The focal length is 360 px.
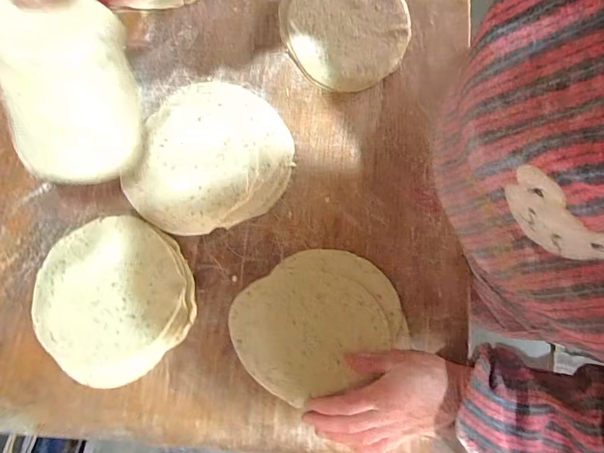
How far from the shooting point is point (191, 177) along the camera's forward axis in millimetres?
406

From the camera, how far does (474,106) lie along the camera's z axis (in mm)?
228

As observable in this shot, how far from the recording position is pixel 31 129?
28.3 centimetres

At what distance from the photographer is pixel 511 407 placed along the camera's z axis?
30.8 cm

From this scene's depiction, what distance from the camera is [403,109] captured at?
0.44 metres

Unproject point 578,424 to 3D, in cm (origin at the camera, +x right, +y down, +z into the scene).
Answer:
(21.1, 15.1, 27.5)

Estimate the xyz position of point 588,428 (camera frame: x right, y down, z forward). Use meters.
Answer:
(0.216, 0.152, 0.271)

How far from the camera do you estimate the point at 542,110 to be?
19.1 cm

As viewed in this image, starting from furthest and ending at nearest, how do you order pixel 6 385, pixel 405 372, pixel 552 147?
1. pixel 6 385
2. pixel 405 372
3. pixel 552 147

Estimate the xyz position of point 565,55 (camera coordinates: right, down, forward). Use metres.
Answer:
(0.129, -0.084, 0.176)

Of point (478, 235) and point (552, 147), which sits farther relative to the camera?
point (478, 235)

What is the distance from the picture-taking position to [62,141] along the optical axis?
293mm

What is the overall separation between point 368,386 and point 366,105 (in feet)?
1.05

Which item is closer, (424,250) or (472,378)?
(472,378)

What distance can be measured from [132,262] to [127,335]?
0.08 m

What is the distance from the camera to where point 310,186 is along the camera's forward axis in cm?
42.6

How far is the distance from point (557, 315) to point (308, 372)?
0.782 ft

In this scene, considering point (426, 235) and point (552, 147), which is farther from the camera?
point (426, 235)

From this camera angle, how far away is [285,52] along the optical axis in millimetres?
454

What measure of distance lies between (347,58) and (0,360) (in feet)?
1.71

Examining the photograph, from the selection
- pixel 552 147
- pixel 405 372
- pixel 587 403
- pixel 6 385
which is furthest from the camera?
pixel 6 385

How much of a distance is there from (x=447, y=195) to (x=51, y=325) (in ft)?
1.41

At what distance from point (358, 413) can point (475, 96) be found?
0.29 m
